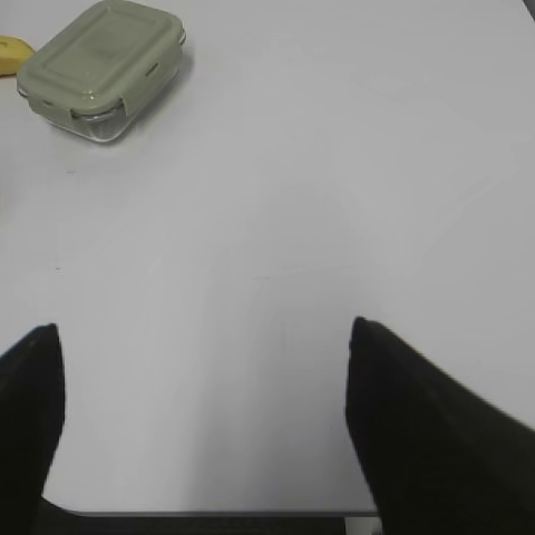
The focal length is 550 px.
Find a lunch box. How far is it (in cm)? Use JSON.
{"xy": [103, 67], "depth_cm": 45.1}
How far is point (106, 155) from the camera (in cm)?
47.9
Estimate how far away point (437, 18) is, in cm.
55.3
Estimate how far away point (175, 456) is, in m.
0.327
